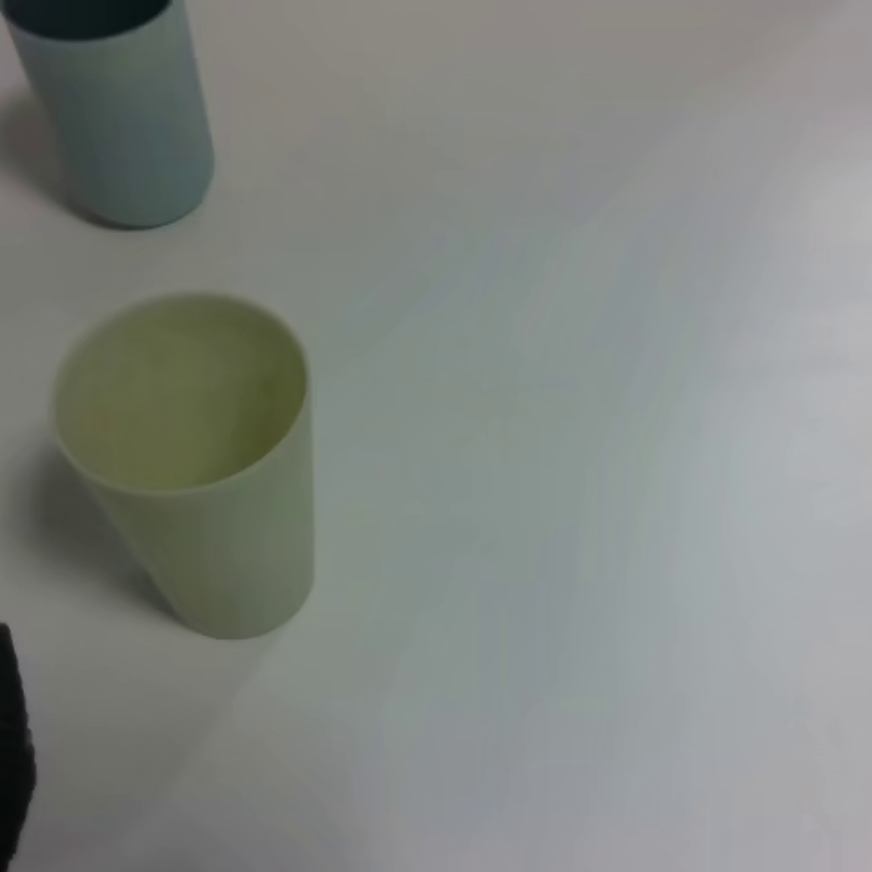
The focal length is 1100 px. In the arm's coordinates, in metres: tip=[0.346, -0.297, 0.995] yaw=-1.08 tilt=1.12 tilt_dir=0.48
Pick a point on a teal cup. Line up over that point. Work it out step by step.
Teal cup: at (109, 100)
Spot straight below the gripper: below the picture
Error right in the picture: about -0.131 m
Error up in the picture: about 0.340 m
Picture right, in the arm's axes = (cos(yaw), sin(yaw)) = (cos(-1.08), sin(-1.08)) = (0.471, -0.882)
Picture up, in the arm's axes = (-sin(yaw), cos(yaw)) = (0.882, 0.471)
Move = error right * picture right + error up * picture up = -0.131 * (0.471, -0.882) + 0.340 * (0.882, 0.471) = (0.238, 0.276) m
New position = tip + move = (0.346, -0.297) + (0.238, 0.276) = (0.584, -0.021) m
Distance to move = sqrt(0.238^2 + 0.276^2) = 0.364 m
Lined up before the move (within 0.02 m)? 0.364 >= 0.02, so no
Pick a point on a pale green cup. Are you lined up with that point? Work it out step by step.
Pale green cup: at (193, 464)
Spot straight below the gripper: below the picture
Error right in the picture: about -0.086 m
Error up in the picture: about 0.193 m
Picture right, in the arm's axes = (cos(yaw), sin(yaw)) = (cos(-1.08), sin(-1.08)) = (0.471, -0.882)
Picture up, in the arm's axes = (-sin(yaw), cos(yaw)) = (0.882, 0.471)
Move = error right * picture right + error up * picture up = -0.086 * (0.471, -0.882) + 0.193 * (0.882, 0.471) = (0.130, 0.167) m
New position = tip + move = (0.346, -0.297) + (0.130, 0.167) = (0.476, -0.130) m
Distance to move = sqrt(0.130^2 + 0.167^2) = 0.212 m
Lined up (within 0.02 m)? 0.212 >= 0.02, so no
